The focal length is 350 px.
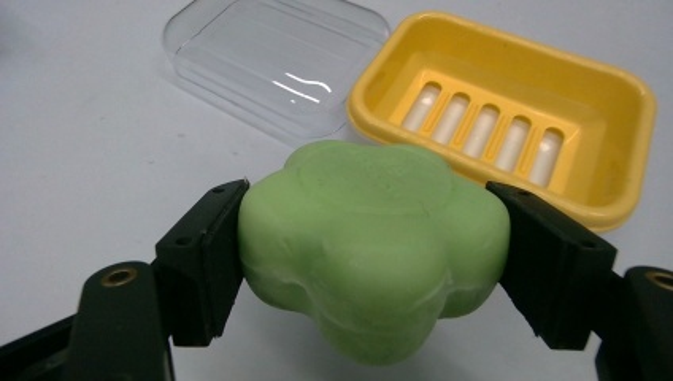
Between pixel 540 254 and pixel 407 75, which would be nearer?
pixel 540 254

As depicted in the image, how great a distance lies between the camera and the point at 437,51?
0.200 meters

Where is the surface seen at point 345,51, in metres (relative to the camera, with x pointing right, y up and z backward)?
(0.006, 0.092, -0.228)

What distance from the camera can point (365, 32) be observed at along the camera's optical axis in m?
0.237

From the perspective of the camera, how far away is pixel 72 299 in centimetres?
15.8

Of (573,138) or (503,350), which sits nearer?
(503,350)

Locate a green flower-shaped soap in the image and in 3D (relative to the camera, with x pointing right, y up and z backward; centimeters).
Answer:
(373, 257), at (0.7, -1.3, -6.4)

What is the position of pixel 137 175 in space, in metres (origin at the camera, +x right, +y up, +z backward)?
(-0.109, 0.008, -0.188)

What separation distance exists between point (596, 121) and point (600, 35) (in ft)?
0.317

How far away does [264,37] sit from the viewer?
23.7 centimetres

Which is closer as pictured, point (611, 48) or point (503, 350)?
point (503, 350)

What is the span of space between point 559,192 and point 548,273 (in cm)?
11.7

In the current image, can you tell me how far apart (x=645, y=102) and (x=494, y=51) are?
7.2 cm

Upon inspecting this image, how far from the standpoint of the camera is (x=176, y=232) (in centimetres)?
7.0

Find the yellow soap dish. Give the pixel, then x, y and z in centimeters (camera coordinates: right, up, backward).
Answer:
[508,119], at (9.5, 3.9, -18.8)

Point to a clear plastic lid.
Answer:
(273,64)

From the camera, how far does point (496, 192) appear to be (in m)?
0.091

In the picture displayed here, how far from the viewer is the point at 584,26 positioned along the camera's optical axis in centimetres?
23.7

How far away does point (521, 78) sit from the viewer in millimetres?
188
